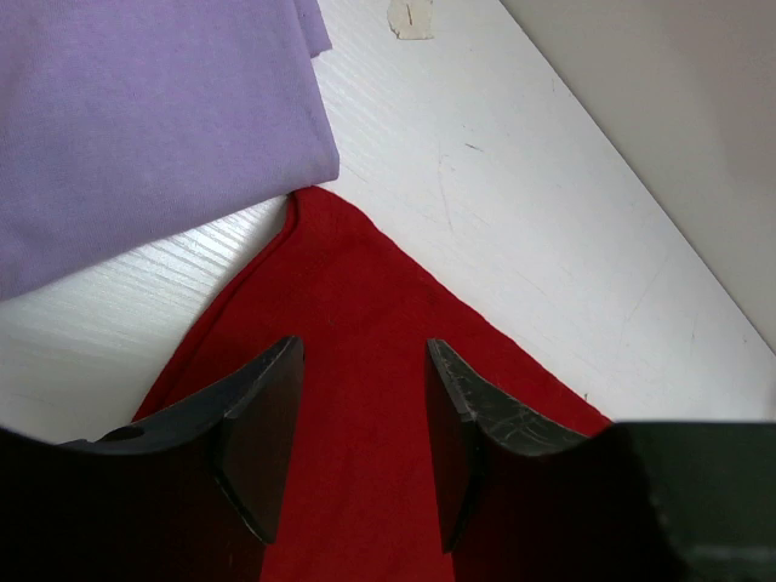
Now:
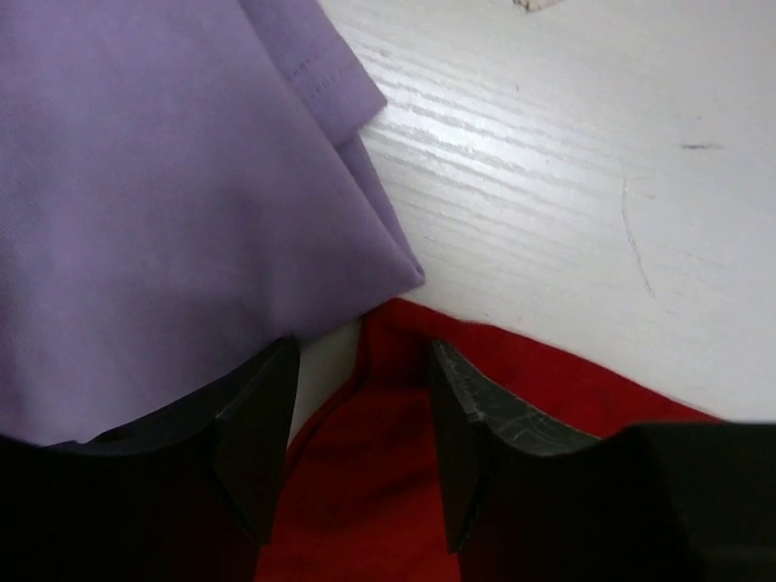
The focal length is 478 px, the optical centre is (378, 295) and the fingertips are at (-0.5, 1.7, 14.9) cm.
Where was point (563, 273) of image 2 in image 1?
[406, 205]
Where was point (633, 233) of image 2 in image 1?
[443, 190]
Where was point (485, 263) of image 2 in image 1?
[364, 186]
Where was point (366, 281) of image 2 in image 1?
[311, 159]
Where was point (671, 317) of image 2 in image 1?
[461, 248]
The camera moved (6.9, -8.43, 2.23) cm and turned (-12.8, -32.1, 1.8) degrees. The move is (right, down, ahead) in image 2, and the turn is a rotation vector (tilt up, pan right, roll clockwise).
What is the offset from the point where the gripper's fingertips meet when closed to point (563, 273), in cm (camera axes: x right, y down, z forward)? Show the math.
In image 1: (406, 205)
Lens distortion: small
Corrected for the turn = (406, 205) rotated by (12.8, 32.1, -1.8) degrees = (730, 41)
Disparity in y = 41 − 273 = -232 px
Pixels from centre = 41 − 295 = -254 px
Depth = (focal length × move down − pixels from centre × move ahead) / disparity = (478 × (-8.43) − (-254) × 2.23) / (-232) = (-4029.54 − (-566.42)) / (-232) = -3463.12 / (-232) = 14.9 cm
Right of the camera = (x − centre x) × depth / focal length = (563 − 378) × 14.9 / 478 = 5.8 cm
Down from the camera = (y − centre y) × depth / focal length = (273 − 295) × 14.9 / 478 = -0.7 cm
From the fingertips = (right, down, depth) − fingertips = (5.8, -0.7, 14.9) − (-0.5, 1.7, 14.9) = (6.3, -2.4, 0.0) cm
Would closing now pinch that exact spot? no
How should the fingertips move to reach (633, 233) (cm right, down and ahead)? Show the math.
In image 1: (443, 190)
Lens distortion: small
Corrected for the turn = (443, 190) rotated by (12.8, 32.1, -1.8) degrees = (796, 5)
Disparity in y = 5 − 233 = -228 px
Pixels from centre = 5 − 295 = -290 px
Depth = (focal length × move down − pixels from centre × move ahead) / disparity = (478 × (-8.43) − (-290) × 2.23) / (-228) = (-4029.54 − (-646.7)) / (-228) = -3382.84 / (-228) = 14.8 cm
Right of the camera = (x − centre x) × depth / focal length = (633 − 378) × 14.8 / 478 = 7.9 cm
Down from the camera = (y − centre y) × depth / focal length = (233 − 295) × 14.8 / 478 = -1.9 cm
From the fingertips = (right, down, depth) − fingertips = (7.9, -1.9, 14.8) − (-0.5, 1.7, 14.9) = (8.4, -3.6, -0.1) cm
Would closing now pinch that exact spot? no
